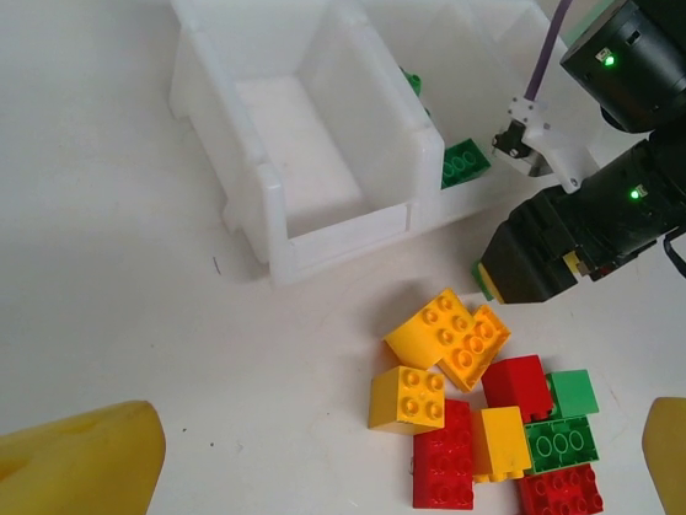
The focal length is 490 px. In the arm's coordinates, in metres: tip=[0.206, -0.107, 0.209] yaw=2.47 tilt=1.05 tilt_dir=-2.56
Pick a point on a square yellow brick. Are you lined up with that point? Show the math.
Square yellow brick: pixel (424, 338)
Spot straight below the gripper: (217, 484)
Offset right in the image ≈ 0.103 m
Offset up in the image ≈ 0.084 m
Image right, in the arm's axes = (cos(yaw), sin(yaw)) = (cos(2.47), sin(2.47)) = (-0.783, 0.622)
Image up, in the arm's axes = (-sin(yaw), cos(yaw)) = (-0.622, -0.783)
Move = offset right × image right + offset up × image up = 0.103 × (-0.783, 0.622) + 0.084 × (-0.622, -0.783) = (-0.133, -0.002) m
New position = tip + move = (0.206, -0.107) + (-0.133, -0.002) = (0.073, -0.109) m
Length of the move = √((-0.133)² + (-0.002)²) = 0.133 m
Lined up (within 0.02 m)? 0.133 ≥ 0.02, so no
